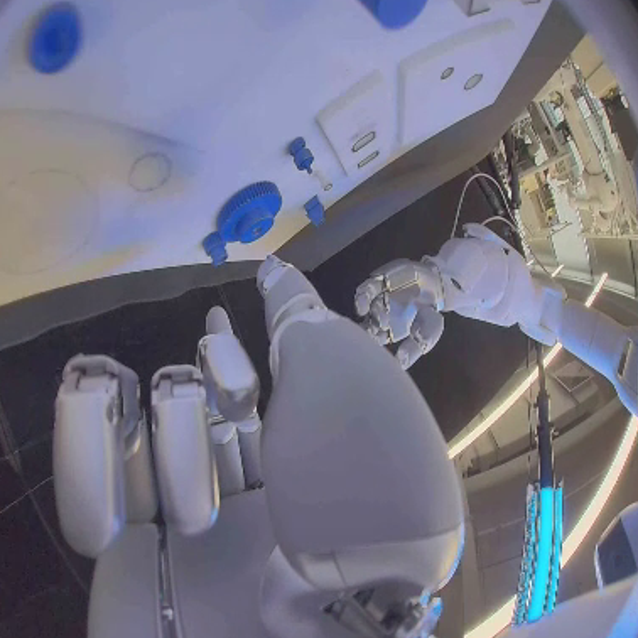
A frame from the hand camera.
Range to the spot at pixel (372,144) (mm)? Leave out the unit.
196
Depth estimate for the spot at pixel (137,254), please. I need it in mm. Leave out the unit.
141
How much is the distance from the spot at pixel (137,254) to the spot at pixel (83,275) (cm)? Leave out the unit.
4.5
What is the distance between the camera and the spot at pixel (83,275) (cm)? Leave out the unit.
10.7
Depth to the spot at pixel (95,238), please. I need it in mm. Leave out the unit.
94
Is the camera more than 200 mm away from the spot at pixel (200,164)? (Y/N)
N.
